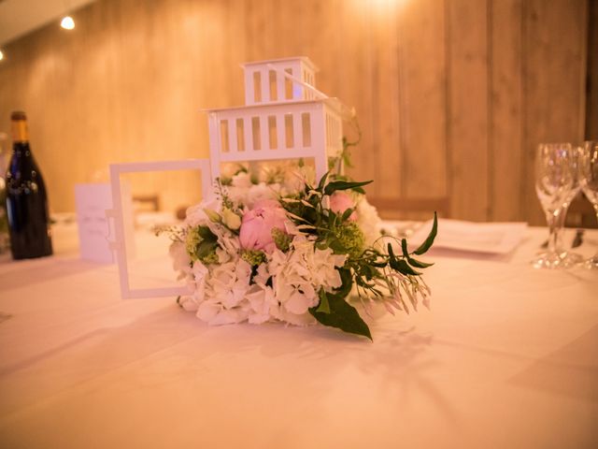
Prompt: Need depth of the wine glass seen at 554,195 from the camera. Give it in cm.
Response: That's 86.7 centimeters.

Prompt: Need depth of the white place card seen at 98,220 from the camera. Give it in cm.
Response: That's 107.7 centimeters.

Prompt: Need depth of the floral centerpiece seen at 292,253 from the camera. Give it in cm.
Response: That's 65.0 centimeters.

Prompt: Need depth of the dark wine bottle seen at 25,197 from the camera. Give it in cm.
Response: That's 105.9 centimeters.

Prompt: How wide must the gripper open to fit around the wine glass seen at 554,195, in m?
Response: 0.058 meters wide.

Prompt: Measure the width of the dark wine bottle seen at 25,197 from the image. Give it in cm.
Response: I'd put it at 7.8 centimeters.

